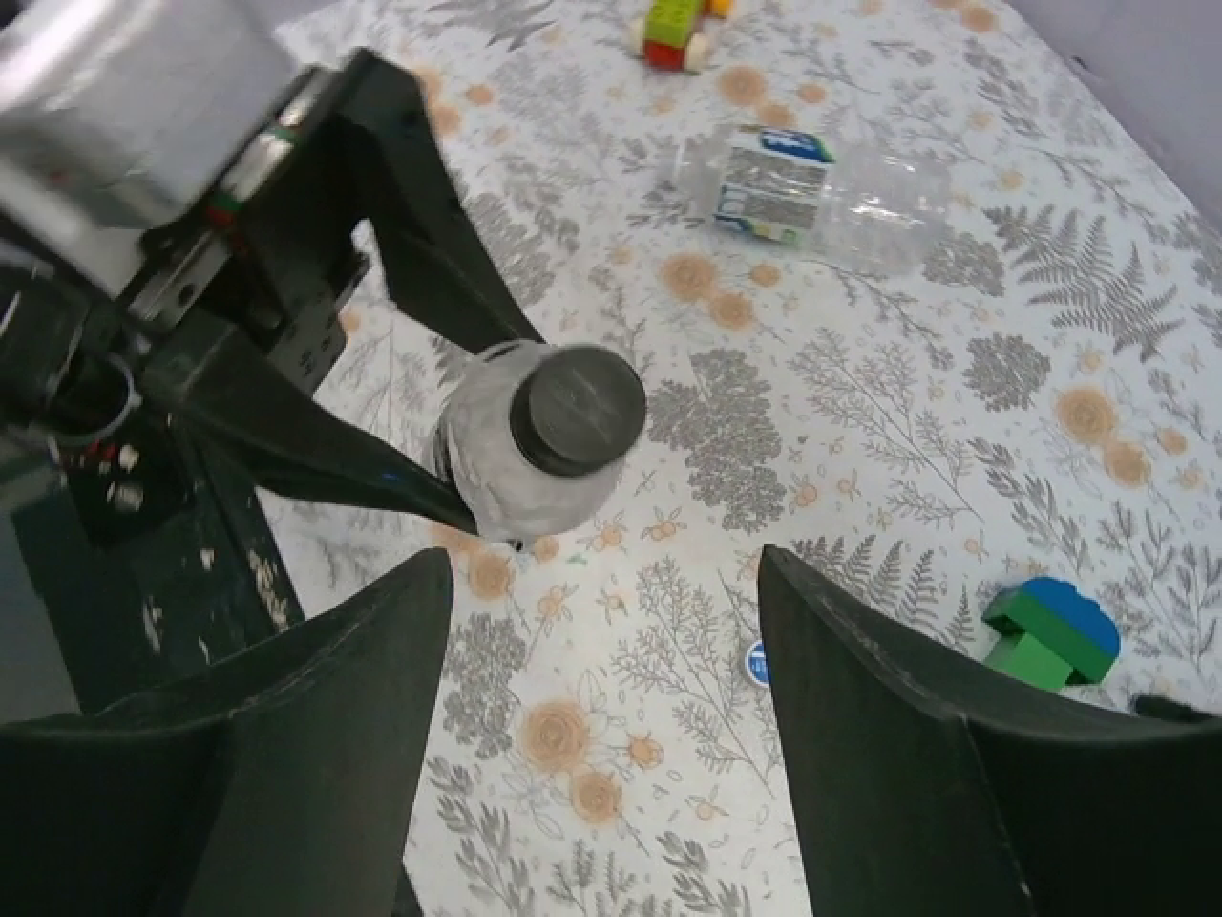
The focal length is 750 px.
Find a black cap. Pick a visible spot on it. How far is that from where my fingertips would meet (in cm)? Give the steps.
Where the fingertips would meet: pixel (604, 563), depth ≈ 14.9 cm
Black cap: pixel (579, 409), depth ≈ 17.4 cm
Ahead = object depth − fingertip depth = 17.4 − 14.9 = 2.5 cm
Right of the fingertips ≈ -0.6 cm
Down from the fingertips ≈ -3.2 cm
Total distance = √(ahead² + right² + down²) = √(2.5² + (-0.6)² + (-3.2)²) = 4.1 cm
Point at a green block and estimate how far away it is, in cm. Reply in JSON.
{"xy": [1020, 658], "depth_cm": 42.8}
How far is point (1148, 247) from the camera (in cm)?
54.8
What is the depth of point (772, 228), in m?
0.52
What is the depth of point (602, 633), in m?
0.47
